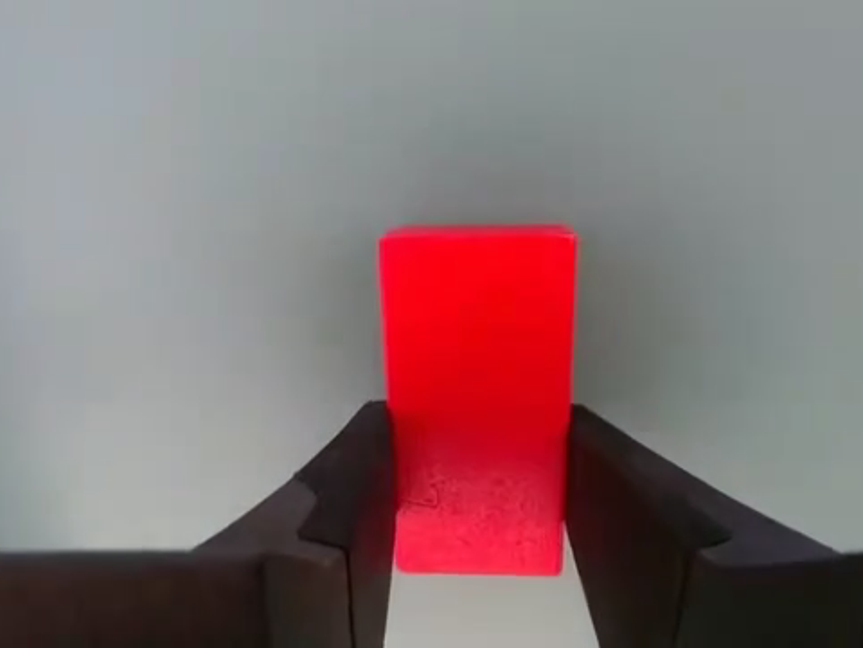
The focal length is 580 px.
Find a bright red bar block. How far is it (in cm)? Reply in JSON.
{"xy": [475, 279], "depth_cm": 8.6}
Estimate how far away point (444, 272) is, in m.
0.086
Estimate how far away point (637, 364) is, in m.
0.100
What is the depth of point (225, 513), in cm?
11.8
